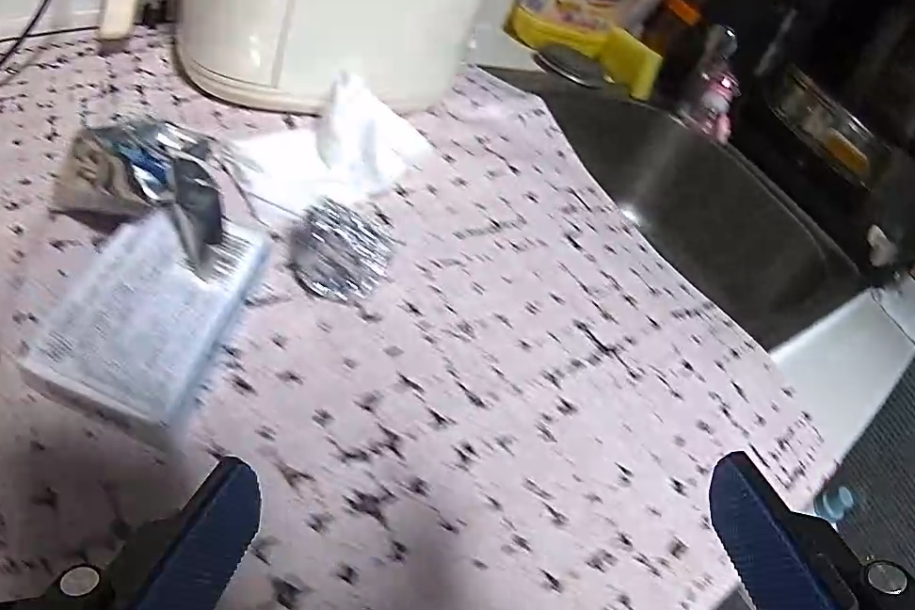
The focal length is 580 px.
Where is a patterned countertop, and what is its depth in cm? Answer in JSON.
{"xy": [483, 376], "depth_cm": 26.0}
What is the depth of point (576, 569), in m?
0.21
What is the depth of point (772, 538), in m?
0.08
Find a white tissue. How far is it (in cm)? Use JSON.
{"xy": [365, 136], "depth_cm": 32.0}
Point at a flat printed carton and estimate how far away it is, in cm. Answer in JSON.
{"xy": [144, 329], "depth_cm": 18.3}
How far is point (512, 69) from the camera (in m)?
0.55
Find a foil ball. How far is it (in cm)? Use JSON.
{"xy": [342, 253], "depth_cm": 24.1}
